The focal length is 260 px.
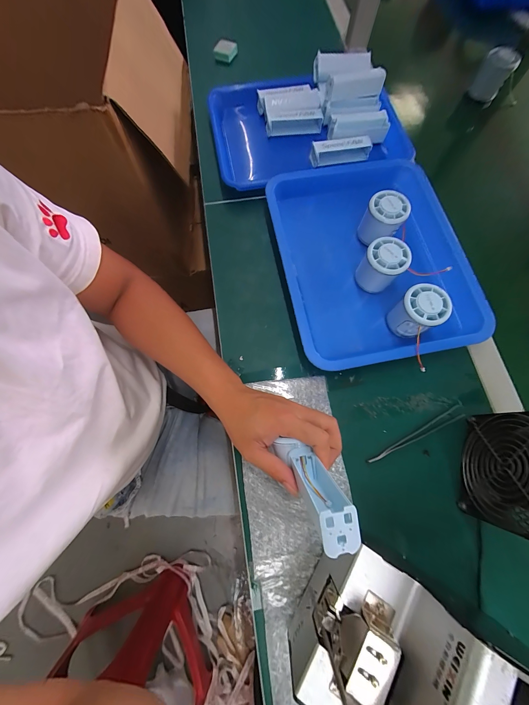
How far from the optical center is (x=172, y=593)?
2.615ft

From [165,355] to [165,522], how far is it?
36.29 inches

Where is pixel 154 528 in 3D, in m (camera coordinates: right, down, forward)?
(-0.401, 0.644, 0.937)

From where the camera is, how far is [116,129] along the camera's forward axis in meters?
0.38

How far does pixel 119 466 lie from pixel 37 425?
4.52 inches

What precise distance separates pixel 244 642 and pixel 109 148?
1.33 metres

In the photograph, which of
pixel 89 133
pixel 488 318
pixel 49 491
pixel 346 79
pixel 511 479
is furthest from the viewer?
pixel 346 79

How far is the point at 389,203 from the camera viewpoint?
1.187ft

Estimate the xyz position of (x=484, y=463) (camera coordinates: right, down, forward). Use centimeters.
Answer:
(24.9, 12.5, 29.0)

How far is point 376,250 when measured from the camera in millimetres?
338

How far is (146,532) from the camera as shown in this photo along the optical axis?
3.058 ft

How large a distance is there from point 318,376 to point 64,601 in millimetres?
1179

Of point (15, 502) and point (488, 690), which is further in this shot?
point (15, 502)

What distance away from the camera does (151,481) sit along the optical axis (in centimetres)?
43.8

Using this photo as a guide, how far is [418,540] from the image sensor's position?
0.948 ft

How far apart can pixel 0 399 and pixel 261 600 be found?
320mm

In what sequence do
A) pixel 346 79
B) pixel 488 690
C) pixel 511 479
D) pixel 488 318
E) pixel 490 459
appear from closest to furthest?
pixel 488 690 < pixel 511 479 < pixel 490 459 < pixel 488 318 < pixel 346 79

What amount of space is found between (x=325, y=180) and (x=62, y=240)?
38.8 cm

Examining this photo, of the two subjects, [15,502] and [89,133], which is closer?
[15,502]

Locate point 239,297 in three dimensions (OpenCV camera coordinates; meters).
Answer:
(-0.038, -0.083, 0.390)

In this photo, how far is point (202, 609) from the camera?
2.777 ft

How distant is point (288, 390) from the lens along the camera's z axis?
1.143 feet
